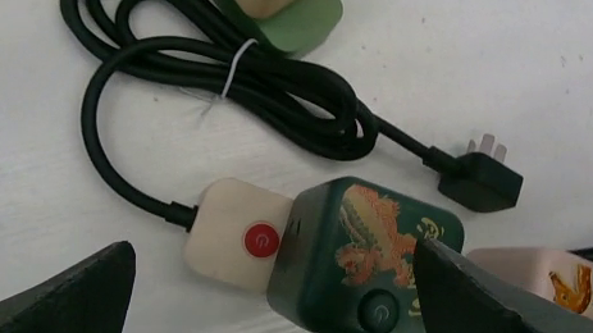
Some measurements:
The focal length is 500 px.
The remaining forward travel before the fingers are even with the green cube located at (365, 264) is 1cm.
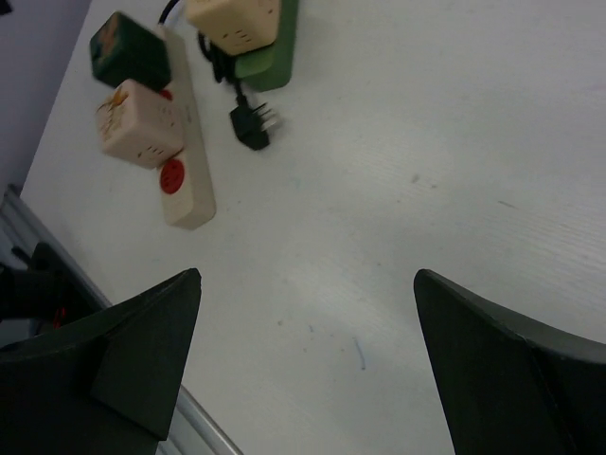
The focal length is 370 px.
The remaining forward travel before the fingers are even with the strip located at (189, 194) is 17cm.
